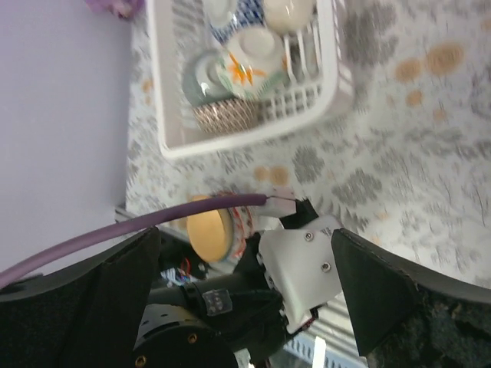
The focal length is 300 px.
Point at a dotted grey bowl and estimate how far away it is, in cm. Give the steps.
Position in the image: (234, 115)
Edge pixels: (198, 122), (258, 110)
Span in pixels = √((258 − 198)² + (122 − 110)²) = 61 px
Physical span ≈ 10.0 cm
Distance from the camera = focal length × physical span ÷ span in pixels = 300 × 10.0 ÷ 61 = 49.2 cm
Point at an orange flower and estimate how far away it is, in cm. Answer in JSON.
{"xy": [241, 73], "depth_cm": 43.2}
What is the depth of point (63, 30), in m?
0.714
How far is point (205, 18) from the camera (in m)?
0.624
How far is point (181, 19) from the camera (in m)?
0.670
